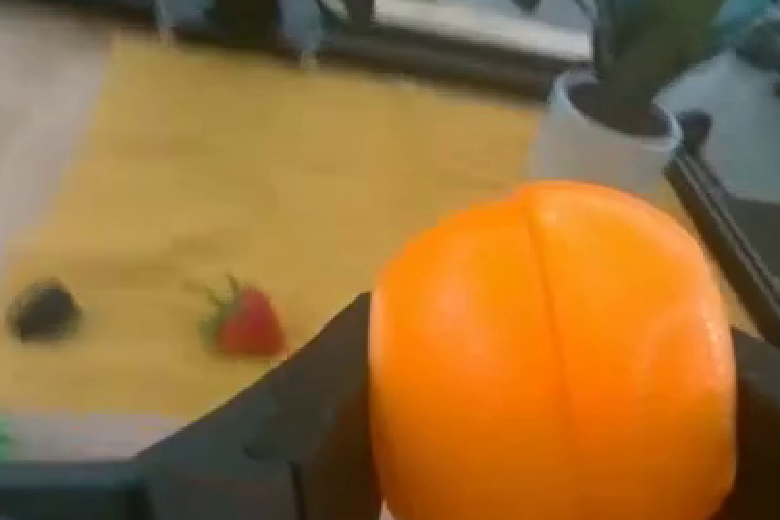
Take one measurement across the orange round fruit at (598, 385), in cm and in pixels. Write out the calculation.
Actual size ~ 4.3 cm
Edge pixels: (371, 385), (735, 385)
Size in the image = 735 - 371 = 364 px
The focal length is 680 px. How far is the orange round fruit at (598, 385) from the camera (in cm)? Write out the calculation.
Distance from the camera = focal length * actual size / size in the image = 680 * 4.3 / 364 = 8.0 cm
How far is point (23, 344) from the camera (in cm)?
29.7
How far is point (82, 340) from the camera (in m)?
0.306
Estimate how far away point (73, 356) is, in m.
0.299
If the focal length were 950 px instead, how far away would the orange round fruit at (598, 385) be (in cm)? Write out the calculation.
Distance from the camera = focal length * actual size / size in the image = 950 * 4.3 / 364 = 11.2 cm
